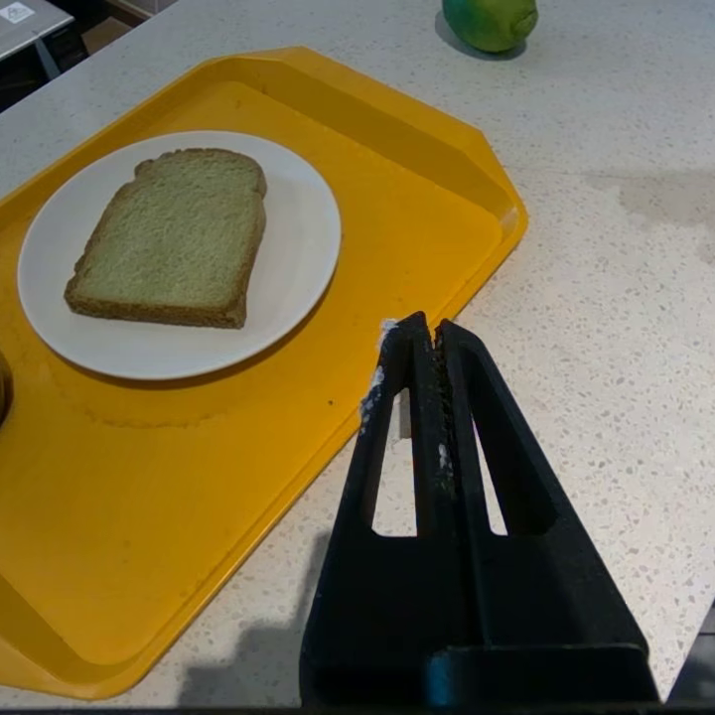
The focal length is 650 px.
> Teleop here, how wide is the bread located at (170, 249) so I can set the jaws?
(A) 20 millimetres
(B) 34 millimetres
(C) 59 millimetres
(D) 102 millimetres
D
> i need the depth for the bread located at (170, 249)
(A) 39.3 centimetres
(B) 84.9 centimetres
A
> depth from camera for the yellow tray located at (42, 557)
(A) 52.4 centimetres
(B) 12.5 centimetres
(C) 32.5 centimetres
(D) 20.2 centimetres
C
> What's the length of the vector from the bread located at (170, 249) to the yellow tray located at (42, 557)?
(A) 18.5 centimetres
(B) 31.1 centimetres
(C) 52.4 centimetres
A
